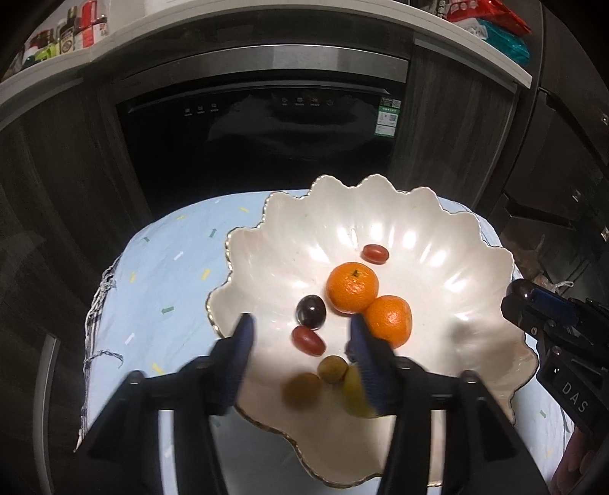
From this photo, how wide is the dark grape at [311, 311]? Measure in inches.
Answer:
Probably around 1.0 inches.
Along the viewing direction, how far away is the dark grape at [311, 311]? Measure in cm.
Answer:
It's about 18.3 centimeters away.
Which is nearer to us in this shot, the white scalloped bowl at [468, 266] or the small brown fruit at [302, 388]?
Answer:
The small brown fruit, I think.
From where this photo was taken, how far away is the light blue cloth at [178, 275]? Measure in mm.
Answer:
230 millimeters from the camera.
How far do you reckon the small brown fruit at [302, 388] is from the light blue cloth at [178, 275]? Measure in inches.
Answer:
Estimated: 6.8 inches.
